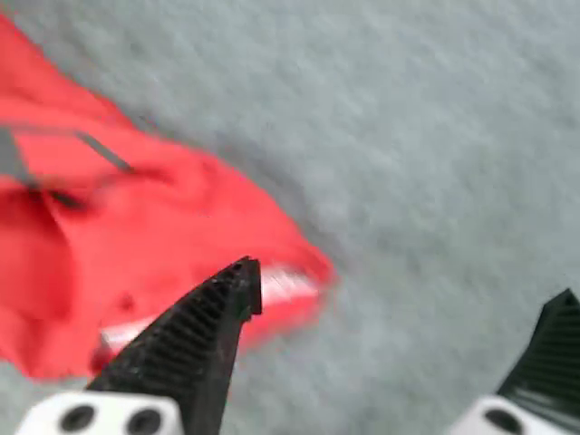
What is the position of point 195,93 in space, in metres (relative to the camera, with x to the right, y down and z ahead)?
(-0.045, -0.059, 0.207)

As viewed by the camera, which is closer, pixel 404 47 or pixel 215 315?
pixel 215 315

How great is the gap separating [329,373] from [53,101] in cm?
20.6

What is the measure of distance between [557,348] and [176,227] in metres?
0.168

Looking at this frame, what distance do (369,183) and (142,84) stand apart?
127mm

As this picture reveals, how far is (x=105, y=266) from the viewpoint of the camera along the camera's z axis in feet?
0.674

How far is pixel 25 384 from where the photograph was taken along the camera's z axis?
223 mm

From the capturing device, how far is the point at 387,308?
239 mm

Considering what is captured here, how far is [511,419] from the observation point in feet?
0.228

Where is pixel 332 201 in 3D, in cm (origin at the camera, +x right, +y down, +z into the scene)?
(2.6, -0.5, 22.4)

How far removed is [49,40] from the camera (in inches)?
7.74

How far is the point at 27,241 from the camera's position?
19.9 centimetres

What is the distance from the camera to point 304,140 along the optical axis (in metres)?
0.217

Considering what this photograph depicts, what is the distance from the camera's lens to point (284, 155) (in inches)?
8.54

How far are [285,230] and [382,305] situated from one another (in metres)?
0.078

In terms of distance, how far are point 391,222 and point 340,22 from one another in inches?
4.27

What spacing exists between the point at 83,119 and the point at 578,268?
28.9 centimetres

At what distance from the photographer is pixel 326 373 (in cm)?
24.2

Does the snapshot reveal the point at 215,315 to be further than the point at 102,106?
No

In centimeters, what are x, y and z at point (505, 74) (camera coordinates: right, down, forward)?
(11.9, -7.4, 22.3)

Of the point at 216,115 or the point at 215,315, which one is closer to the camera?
the point at 215,315
